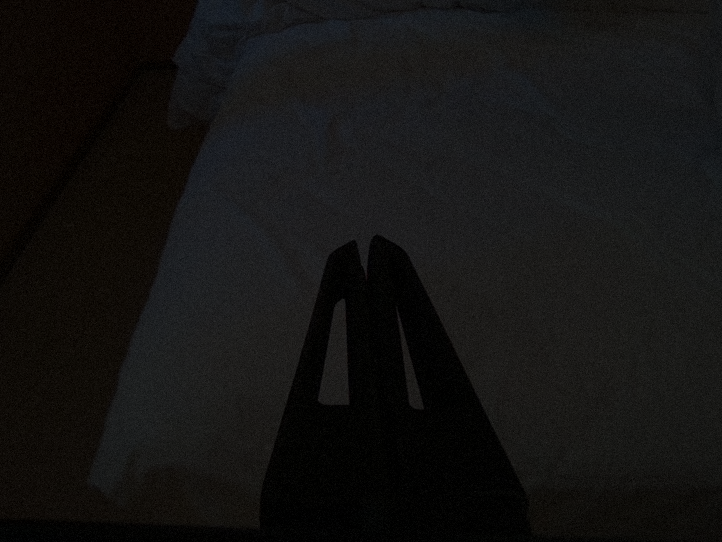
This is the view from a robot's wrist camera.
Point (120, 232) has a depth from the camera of 1.440 m.
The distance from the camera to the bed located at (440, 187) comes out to 0.632 m.
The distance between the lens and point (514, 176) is 0.659 m.
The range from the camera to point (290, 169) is 0.645 m.
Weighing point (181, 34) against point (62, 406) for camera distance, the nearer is point (62, 406).
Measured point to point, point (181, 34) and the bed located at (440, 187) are 2.205 m apart.
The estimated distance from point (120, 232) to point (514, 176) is 1.220 m.
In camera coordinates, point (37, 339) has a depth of 1.146 m.
